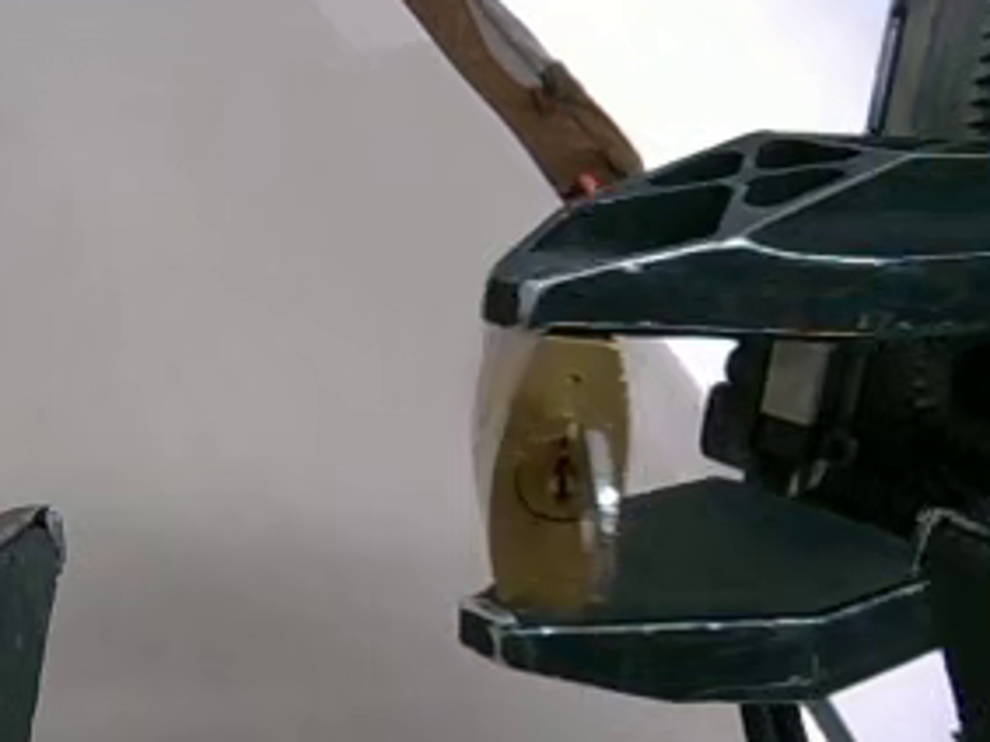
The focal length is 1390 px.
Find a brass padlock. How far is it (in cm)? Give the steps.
Pixel: (564, 481)
Edges: (477, 472), (624, 472)
Apparent size = 624 - 477 = 147 px
True size ≈ 1.2 cm
Distance = focal length · true size / apparent size = 1390 · 1.2 / 147 = 11.3 cm
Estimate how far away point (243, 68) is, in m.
0.490
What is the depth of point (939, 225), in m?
0.126
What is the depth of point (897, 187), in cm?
12.3
